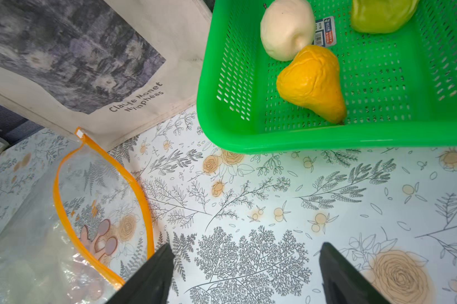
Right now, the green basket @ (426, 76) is 0.262 m from the gripper tips.
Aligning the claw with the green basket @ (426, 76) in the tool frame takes 0.200 m right and 0.060 m up.
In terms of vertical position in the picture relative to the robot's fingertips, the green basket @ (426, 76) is further up.
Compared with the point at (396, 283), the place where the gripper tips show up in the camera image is higher.
